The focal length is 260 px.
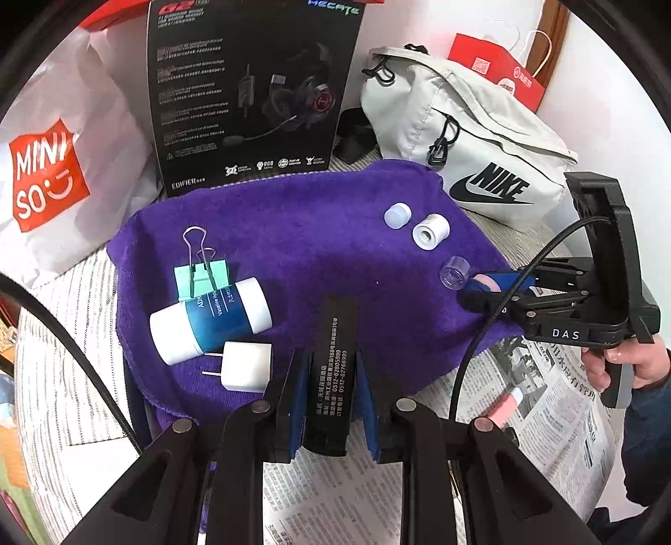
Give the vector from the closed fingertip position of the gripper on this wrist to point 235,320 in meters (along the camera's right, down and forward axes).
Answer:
(-0.056, -0.017, 0.013)

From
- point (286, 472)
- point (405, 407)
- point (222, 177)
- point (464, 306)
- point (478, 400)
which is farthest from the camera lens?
point (222, 177)

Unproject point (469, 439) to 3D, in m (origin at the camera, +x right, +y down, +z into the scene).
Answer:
(0.043, 0.046, 0.063)

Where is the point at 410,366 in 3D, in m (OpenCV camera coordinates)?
(0.058, 0.055, 0.178)

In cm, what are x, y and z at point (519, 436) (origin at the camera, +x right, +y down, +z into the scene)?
(16.6, 12.8, 15.5)

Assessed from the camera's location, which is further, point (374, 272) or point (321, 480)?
point (374, 272)

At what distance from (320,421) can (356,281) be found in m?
0.128

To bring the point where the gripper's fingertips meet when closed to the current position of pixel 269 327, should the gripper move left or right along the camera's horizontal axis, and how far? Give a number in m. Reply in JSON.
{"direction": "left", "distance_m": 0.039}

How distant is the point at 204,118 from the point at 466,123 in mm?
296

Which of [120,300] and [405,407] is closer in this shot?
[405,407]

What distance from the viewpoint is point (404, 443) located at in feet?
0.217

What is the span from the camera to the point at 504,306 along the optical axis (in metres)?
0.163

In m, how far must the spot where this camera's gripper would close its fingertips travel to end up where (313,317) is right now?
0.060

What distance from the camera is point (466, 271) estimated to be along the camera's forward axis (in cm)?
21.0

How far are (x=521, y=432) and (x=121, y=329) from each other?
1.047 ft

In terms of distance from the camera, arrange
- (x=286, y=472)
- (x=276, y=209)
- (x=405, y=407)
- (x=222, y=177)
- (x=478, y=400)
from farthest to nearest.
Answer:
1. (x=222, y=177)
2. (x=276, y=209)
3. (x=478, y=400)
4. (x=286, y=472)
5. (x=405, y=407)

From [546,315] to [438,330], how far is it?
3.64 inches

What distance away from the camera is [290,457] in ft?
0.214

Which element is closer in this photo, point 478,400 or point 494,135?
point 478,400

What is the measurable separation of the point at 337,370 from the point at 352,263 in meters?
0.124

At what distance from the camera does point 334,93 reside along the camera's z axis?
22.5cm

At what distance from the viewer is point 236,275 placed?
0.195 meters

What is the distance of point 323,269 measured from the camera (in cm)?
21.3

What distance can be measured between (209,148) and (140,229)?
0.116 metres

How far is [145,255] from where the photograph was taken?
6.54 inches

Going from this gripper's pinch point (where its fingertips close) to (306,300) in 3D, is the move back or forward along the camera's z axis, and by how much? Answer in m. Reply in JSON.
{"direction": "forward", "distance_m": 0.063}

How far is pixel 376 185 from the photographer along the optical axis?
26.6cm
